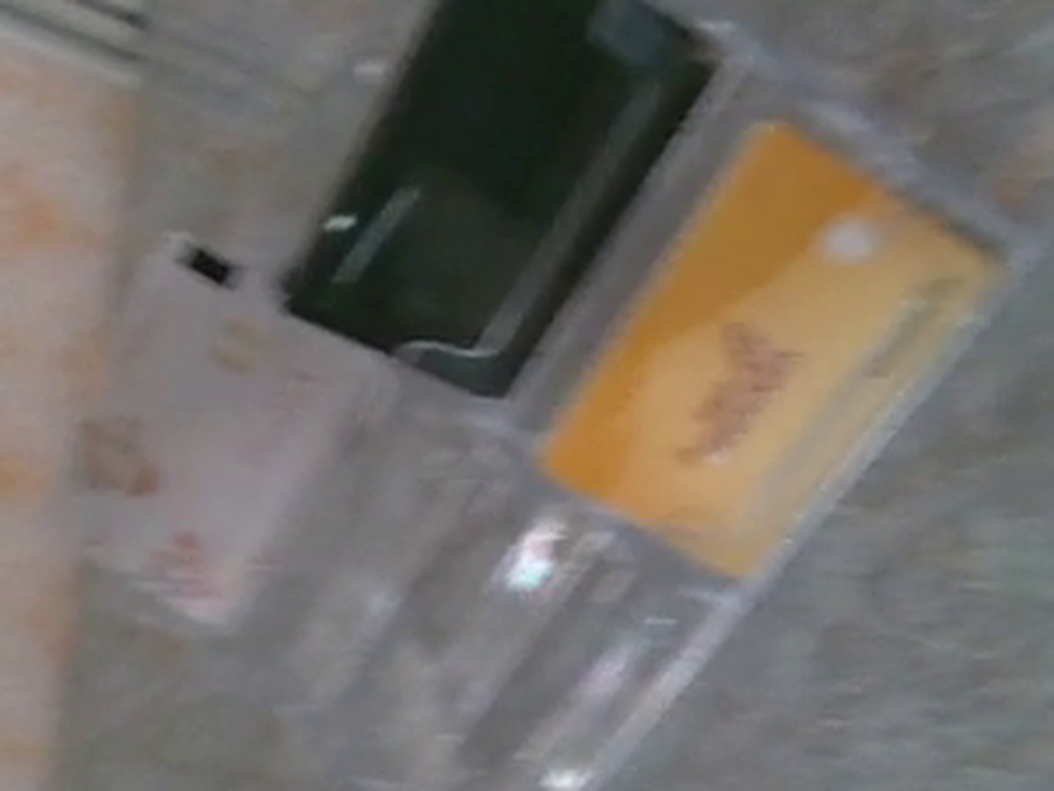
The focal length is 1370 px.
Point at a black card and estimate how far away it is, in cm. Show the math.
Location: (498, 148)
Edges: (383, 104), (619, 227)
Size in pixels = √((619 - 383)² + (227 - 104)²) = 266 px
Real size ≈ 5.5 cm
Distance from the camera = focal length × real size / size in pixels = 1370 × 5.5 / 266 = 28.3 cm
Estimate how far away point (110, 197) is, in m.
0.76
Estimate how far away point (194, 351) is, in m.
0.32
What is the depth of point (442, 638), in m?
0.35
